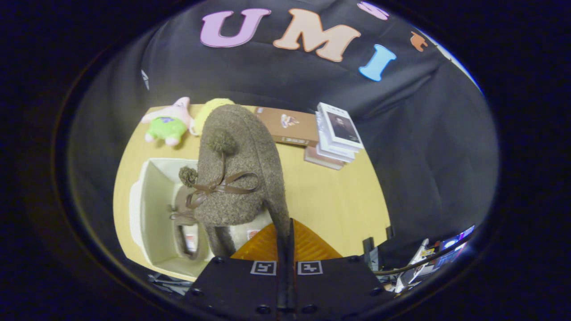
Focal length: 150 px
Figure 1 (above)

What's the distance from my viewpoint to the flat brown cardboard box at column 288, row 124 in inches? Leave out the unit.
21.5
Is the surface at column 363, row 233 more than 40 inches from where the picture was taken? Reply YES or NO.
NO
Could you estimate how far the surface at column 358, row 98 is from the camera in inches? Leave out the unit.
29.9
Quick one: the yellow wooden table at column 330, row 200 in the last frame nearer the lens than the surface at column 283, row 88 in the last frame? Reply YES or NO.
YES
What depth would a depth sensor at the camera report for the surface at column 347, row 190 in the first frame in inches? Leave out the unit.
21.4
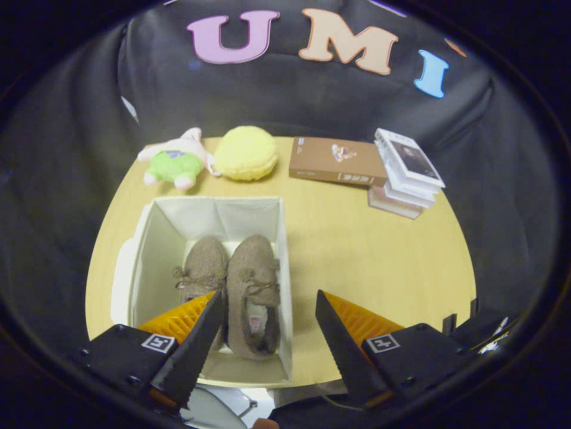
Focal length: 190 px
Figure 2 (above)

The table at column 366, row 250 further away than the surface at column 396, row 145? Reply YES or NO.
NO
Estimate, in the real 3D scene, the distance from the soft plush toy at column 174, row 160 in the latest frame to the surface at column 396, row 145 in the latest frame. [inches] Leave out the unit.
26.0
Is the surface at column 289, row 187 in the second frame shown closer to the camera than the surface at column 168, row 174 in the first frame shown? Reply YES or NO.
NO
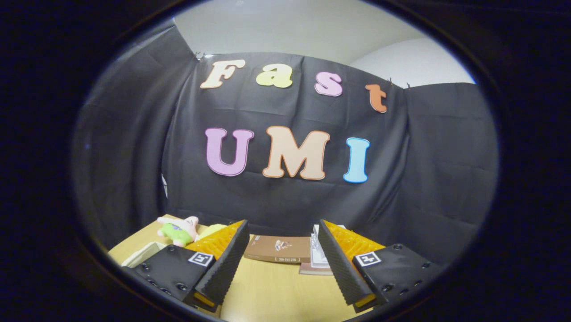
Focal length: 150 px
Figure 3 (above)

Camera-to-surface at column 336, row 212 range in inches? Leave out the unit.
34.2
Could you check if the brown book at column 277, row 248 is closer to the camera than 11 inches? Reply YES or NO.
NO
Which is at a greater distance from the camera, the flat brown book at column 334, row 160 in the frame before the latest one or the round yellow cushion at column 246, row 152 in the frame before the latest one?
flat brown book
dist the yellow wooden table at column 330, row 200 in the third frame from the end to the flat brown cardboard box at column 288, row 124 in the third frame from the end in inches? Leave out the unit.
14.3
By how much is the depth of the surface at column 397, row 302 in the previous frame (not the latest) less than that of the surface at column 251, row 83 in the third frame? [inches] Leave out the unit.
18.6
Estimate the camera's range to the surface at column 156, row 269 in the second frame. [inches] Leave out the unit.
9.5
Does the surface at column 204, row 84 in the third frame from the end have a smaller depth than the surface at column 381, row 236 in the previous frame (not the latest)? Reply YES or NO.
NO
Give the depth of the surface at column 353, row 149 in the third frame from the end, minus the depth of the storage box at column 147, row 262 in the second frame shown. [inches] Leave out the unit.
13.2
